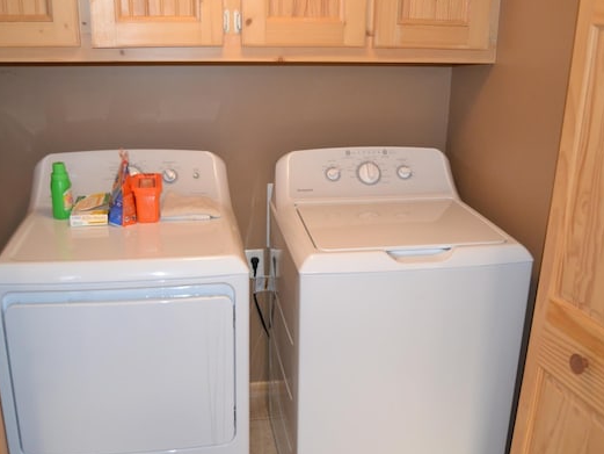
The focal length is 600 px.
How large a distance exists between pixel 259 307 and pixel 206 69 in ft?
2.94

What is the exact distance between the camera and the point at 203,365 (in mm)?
1485

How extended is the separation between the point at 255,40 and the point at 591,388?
118 cm

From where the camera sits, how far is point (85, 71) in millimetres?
1941

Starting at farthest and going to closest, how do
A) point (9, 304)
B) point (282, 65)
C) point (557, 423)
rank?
point (282, 65) > point (9, 304) > point (557, 423)

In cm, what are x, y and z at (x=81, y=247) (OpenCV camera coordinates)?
(-56, 5, 149)

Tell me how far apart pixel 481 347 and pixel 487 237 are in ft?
0.96

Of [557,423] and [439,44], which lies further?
[439,44]

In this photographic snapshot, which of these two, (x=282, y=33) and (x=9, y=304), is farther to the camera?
(x=282, y=33)

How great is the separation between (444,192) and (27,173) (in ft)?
4.62

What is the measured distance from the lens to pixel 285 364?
6.04ft

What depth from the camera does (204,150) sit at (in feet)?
6.78

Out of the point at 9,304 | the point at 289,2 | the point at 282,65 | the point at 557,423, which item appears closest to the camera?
the point at 557,423

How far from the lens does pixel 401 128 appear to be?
7.22 ft

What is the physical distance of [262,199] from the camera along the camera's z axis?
7.08 ft

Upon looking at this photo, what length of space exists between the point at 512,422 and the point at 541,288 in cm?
87

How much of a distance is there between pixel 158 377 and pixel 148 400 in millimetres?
67

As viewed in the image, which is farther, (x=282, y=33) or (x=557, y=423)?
(x=282, y=33)

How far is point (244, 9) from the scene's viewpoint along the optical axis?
1.61 metres

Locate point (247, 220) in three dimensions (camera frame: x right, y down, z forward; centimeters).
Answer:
(-20, -3, 218)

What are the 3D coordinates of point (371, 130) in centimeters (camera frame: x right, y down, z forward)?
(25, -35, 218)

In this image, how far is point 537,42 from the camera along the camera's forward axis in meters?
1.62

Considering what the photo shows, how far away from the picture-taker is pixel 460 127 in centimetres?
211
